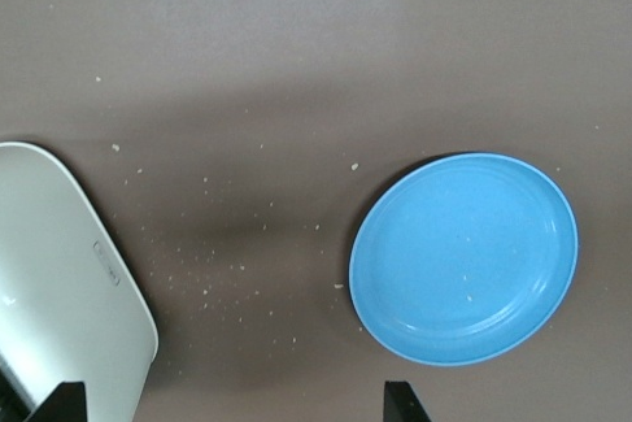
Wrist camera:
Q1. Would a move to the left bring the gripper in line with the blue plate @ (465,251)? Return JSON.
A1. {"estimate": false}

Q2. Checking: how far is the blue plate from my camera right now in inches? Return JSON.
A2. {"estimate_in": 17.5}

